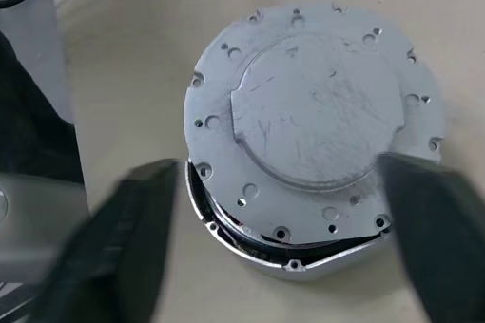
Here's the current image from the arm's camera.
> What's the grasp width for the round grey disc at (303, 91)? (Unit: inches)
3.4 in wide.
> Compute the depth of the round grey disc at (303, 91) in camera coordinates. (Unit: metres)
Depth: 0.116 m.
